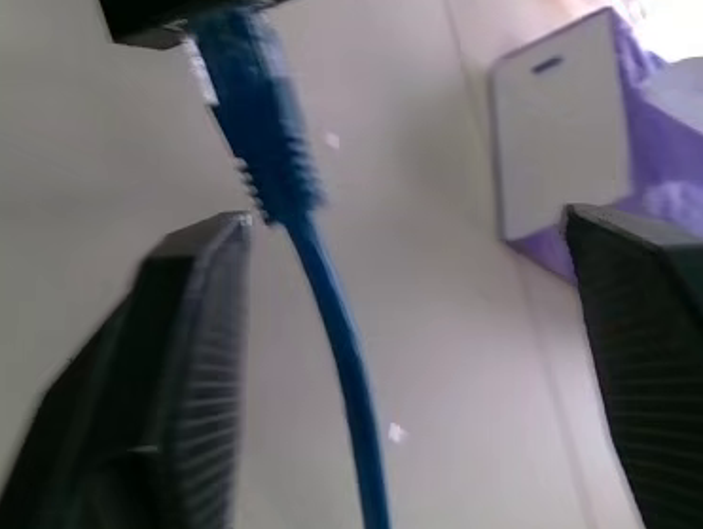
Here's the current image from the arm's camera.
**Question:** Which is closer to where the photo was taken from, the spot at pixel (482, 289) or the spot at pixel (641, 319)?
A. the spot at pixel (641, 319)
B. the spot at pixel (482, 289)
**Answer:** A. the spot at pixel (641, 319)

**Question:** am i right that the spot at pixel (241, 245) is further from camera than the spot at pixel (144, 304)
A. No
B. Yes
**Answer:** B. Yes

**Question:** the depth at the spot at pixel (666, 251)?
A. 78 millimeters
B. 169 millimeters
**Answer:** A. 78 millimeters

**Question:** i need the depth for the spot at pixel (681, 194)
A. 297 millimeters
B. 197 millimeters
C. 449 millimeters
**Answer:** A. 297 millimeters

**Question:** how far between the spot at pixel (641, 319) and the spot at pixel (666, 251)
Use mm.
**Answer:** 8 millimeters

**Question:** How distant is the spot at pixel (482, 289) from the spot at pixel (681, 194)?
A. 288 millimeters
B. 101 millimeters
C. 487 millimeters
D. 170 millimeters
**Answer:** B. 101 millimeters

